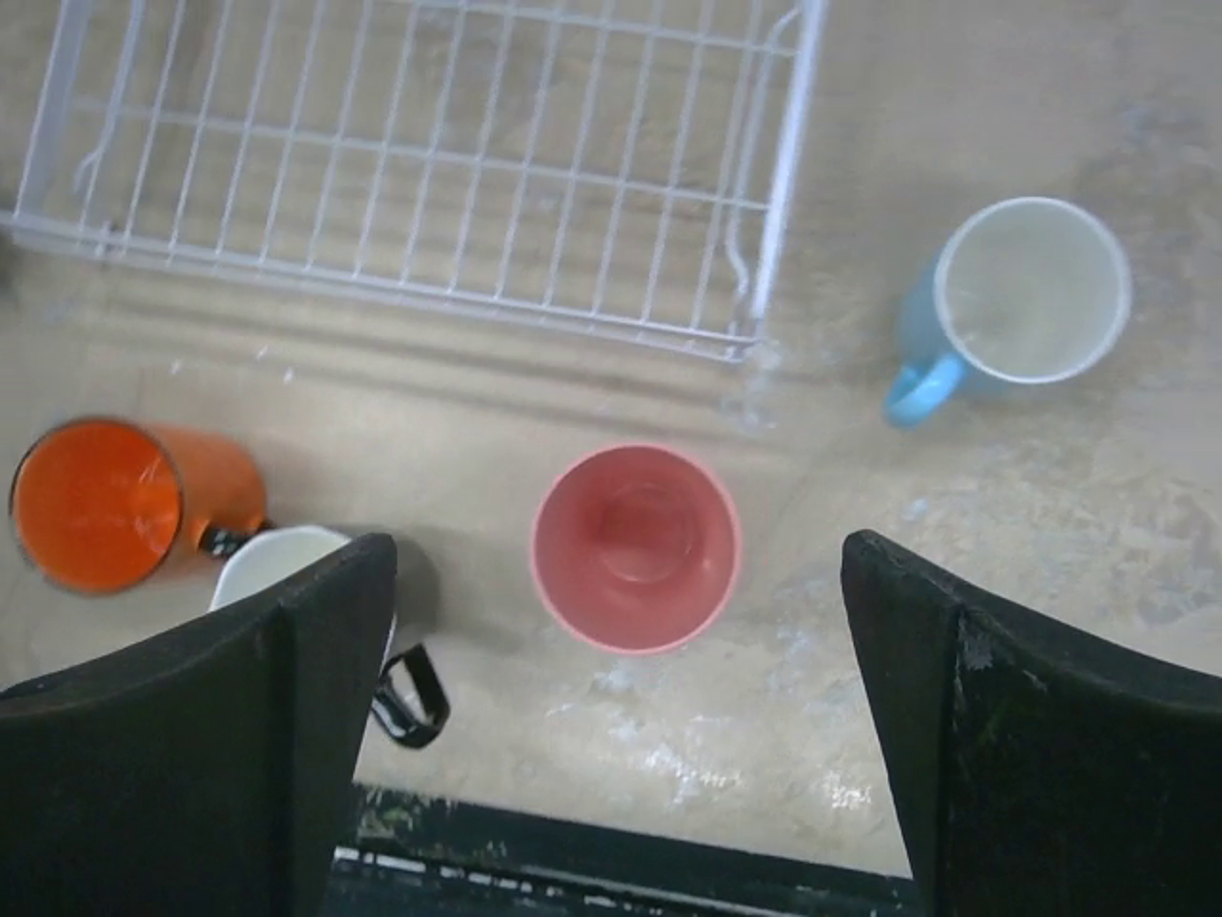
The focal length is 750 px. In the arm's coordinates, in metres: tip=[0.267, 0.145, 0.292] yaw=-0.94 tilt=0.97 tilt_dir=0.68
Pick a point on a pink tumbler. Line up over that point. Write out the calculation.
Pink tumbler: at (638, 543)
Going straight down, the gripper lands at: (656, 534)
Error right in the picture ≈ -0.010 m
Error up in the picture ≈ -0.005 m
Picture right, in the arm's axes = (cos(yaw), sin(yaw)) = (cos(-0.94), sin(-0.94)) = (0.590, -0.808)
Picture up, in the arm's axes = (-sin(yaw), cos(yaw)) = (0.808, 0.590)
Move = error right × picture right + error up × picture up = -0.010 × (0.590, -0.808) + (-0.005) × (0.808, 0.590) = (-0.010, 0.005) m
New position = tip + move = (0.267, 0.145) + (-0.010, 0.005) = (0.257, 0.150) m
Length of the move = √((-0.010)² + 0.005²) = 0.011 m
Already lined up (within 0.02 m)? 0.011 < 0.02, so yes
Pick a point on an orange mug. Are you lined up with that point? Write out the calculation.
Orange mug: at (117, 497)
Going straight down, the gripper lands at: (656, 534)
Error right in the picture ≈ -0.302 m
Error up in the picture ≈ 0.020 m
Picture right, in the arm's axes = (cos(yaw), sin(yaw)) = (cos(-0.94), sin(-0.94)) = (0.590, -0.808)
Picture up, in the arm's axes = (-sin(yaw), cos(yaw)) = (0.808, 0.590)
Move = error right × picture right + error up × picture up = -0.302 × (0.590, -0.808) + 0.020 × (0.808, 0.590) = (-0.162, 0.256) m
New position = tip + move = (0.267, 0.145) + (-0.162, 0.256) = (0.105, 0.401) m
Length of the move = √((-0.162)² + 0.256²) = 0.303 m
Lined up (within 0.02 m)? 0.303 ≥ 0.02, so no
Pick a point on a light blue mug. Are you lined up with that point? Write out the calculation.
Light blue mug: at (1024, 300)
Going straight down, the gripper lands at: (656, 534)
Error right in the picture ≈ 0.202 m
Error up in the picture ≈ 0.127 m
Picture right, in the arm's axes = (cos(yaw), sin(yaw)) = (cos(-0.94), sin(-0.94)) = (0.590, -0.808)
Picture up, in the arm's axes = (-sin(yaw), cos(yaw)) = (0.808, 0.590)
Move = error right × picture right + error up × picture up = 0.202 × (0.590, -0.808) + 0.127 × (0.808, 0.590) = (0.222, -0.088) m
New position = tip + move = (0.267, 0.145) + (0.222, -0.088) = (0.489, 0.057) m
Length of the move = √(0.222² + (-0.088)²) = 0.239 m
Lined up (within 0.02 m)? 0.239 ≥ 0.02, so no
